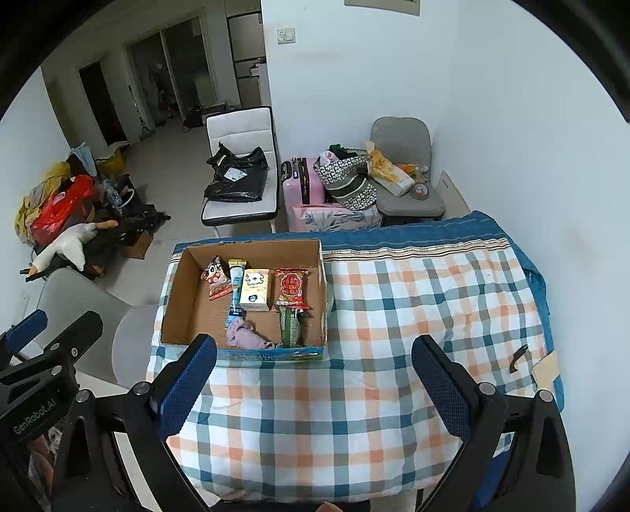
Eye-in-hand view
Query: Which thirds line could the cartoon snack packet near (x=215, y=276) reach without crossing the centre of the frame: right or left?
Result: left
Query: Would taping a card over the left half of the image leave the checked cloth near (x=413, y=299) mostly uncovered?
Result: yes
